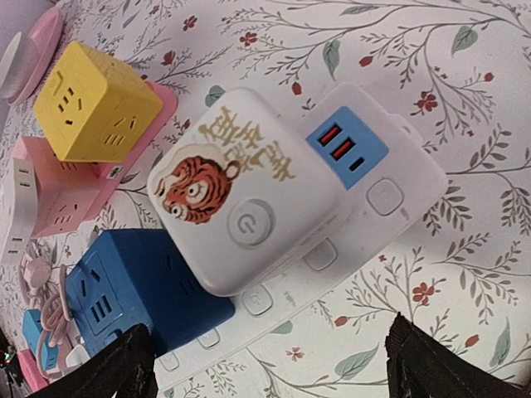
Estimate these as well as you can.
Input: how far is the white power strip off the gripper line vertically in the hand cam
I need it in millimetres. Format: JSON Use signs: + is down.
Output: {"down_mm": -28}
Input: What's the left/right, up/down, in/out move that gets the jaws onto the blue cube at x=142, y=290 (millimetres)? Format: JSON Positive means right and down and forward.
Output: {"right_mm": -51, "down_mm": -10, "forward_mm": 14}
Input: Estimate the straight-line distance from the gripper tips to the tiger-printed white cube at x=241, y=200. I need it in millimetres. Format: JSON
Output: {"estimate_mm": 53}
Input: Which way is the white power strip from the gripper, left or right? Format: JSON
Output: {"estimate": "right"}
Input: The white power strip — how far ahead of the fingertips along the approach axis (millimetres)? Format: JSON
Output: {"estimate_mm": 51}
